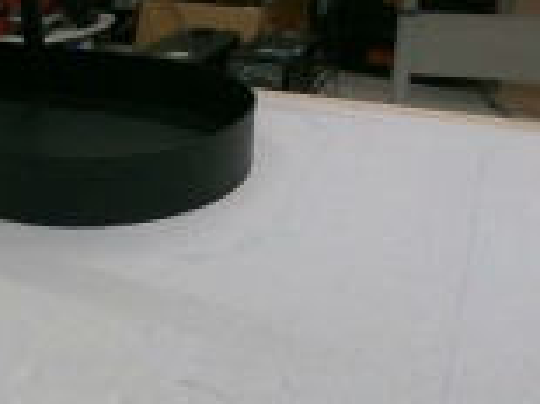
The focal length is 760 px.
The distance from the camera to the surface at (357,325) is 0.243 m.
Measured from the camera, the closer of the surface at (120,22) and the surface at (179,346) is the surface at (179,346).
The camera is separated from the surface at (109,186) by 0.285 m.
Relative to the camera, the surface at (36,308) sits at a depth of 0.237 m.
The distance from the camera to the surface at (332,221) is 0.311 m.
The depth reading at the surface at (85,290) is 0.248 m.
